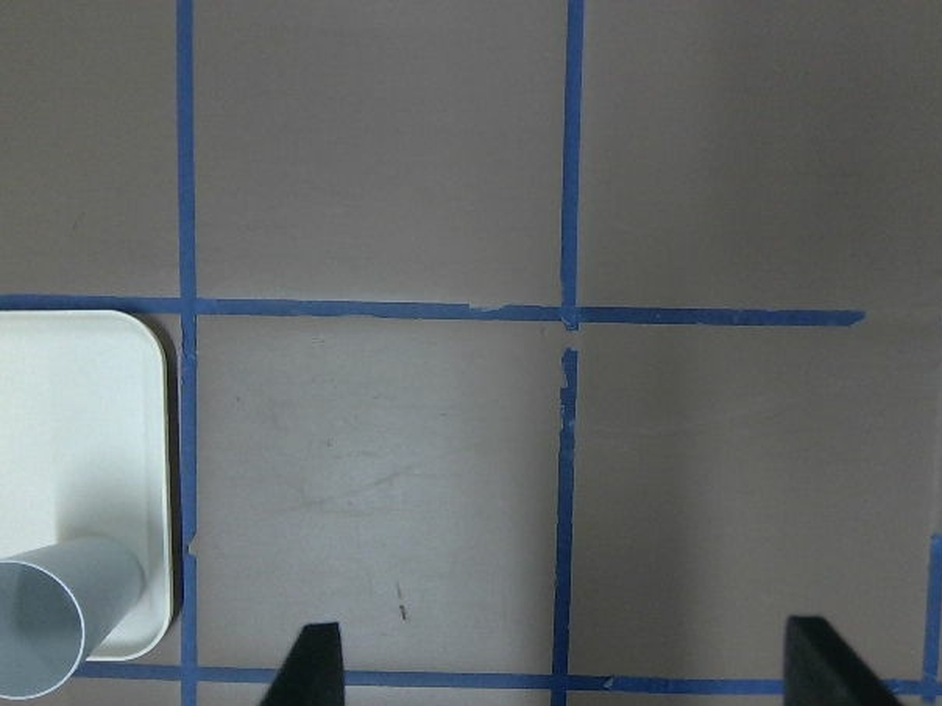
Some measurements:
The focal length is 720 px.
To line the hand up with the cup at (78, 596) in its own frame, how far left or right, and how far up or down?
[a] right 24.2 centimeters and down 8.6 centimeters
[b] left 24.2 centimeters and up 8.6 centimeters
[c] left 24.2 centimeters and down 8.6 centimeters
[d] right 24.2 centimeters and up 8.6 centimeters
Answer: c
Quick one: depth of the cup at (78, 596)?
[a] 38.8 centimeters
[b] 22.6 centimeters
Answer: a
